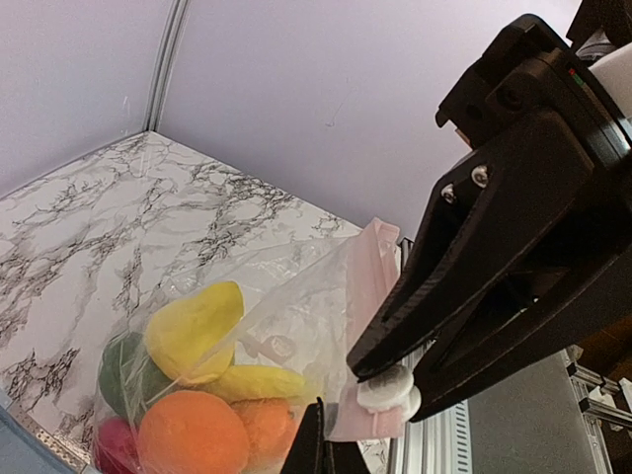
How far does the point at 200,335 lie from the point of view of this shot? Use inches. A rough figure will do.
9 in
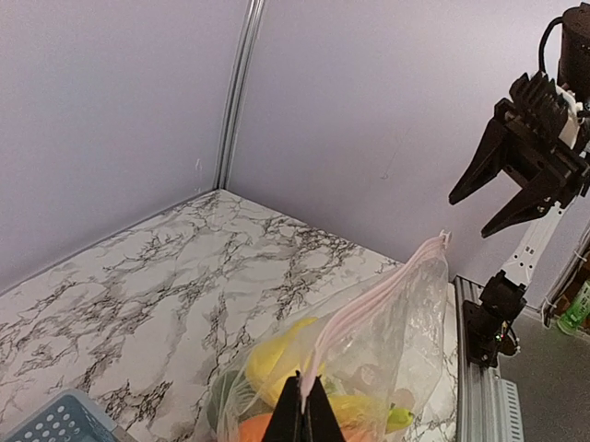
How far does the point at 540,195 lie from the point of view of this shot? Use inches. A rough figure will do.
8 in
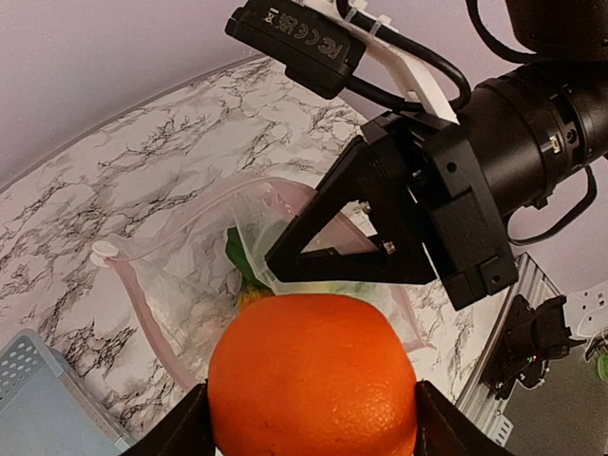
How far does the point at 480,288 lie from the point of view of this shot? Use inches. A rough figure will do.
4 in
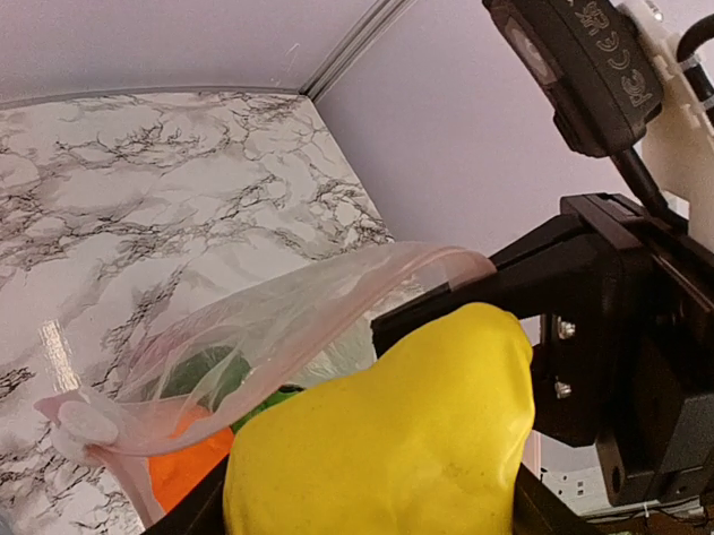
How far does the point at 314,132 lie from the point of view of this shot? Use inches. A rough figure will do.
25 in
